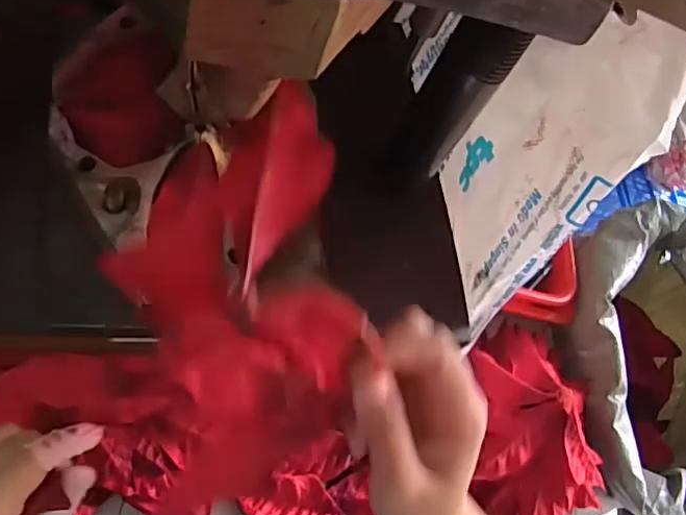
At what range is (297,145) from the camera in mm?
309

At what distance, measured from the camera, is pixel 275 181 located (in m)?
0.303

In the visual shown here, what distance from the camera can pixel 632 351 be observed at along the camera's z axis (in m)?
0.892

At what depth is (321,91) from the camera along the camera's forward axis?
0.502 metres

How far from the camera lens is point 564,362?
72.9 centimetres

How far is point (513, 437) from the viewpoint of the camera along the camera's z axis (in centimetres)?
57.7

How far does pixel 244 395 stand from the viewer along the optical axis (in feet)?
0.958

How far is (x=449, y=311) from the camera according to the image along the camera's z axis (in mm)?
531

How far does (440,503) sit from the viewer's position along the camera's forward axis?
0.295 metres
